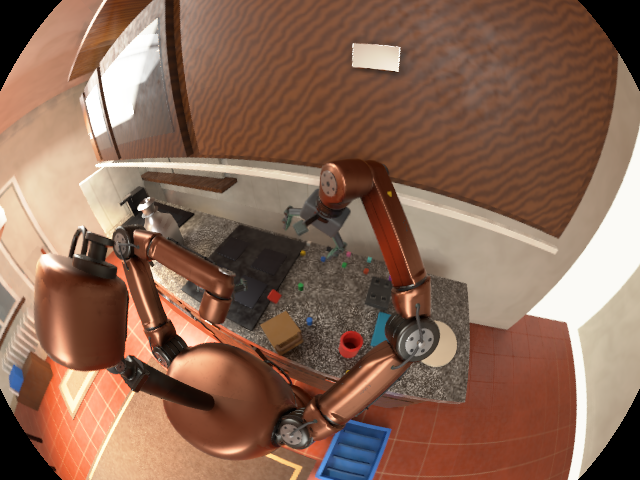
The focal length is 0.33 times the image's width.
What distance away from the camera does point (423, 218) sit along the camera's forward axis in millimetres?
1370

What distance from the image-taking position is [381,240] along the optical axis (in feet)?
1.340

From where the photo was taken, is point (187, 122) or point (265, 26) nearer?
point (265, 26)

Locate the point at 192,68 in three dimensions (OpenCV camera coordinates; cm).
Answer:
(-41.9, -56.4, 44.5)

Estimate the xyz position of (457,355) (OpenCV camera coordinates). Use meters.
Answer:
(0.723, 0.607, 0.838)

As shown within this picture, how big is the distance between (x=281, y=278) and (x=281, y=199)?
2.221ft

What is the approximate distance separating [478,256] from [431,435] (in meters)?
1.590

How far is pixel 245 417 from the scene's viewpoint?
1.192 ft

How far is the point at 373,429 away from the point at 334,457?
15.64 inches

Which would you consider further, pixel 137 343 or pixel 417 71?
pixel 137 343

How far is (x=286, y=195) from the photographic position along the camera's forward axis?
1574 millimetres

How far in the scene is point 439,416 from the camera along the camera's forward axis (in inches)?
47.18

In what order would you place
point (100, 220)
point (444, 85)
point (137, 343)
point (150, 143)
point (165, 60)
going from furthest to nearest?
point (137, 343), point (100, 220), point (150, 143), point (165, 60), point (444, 85)

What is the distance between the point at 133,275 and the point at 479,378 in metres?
2.664

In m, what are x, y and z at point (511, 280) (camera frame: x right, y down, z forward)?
(1.705, 0.361, 1.324)

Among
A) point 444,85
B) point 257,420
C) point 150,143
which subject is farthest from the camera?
point 150,143

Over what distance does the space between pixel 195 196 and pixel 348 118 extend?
2370 mm

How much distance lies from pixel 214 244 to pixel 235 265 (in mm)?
326

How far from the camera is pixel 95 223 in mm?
2226

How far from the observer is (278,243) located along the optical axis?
143.7 cm

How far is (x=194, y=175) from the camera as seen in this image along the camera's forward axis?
5.771ft

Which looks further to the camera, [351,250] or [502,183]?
[351,250]

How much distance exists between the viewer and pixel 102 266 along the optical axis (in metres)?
0.131
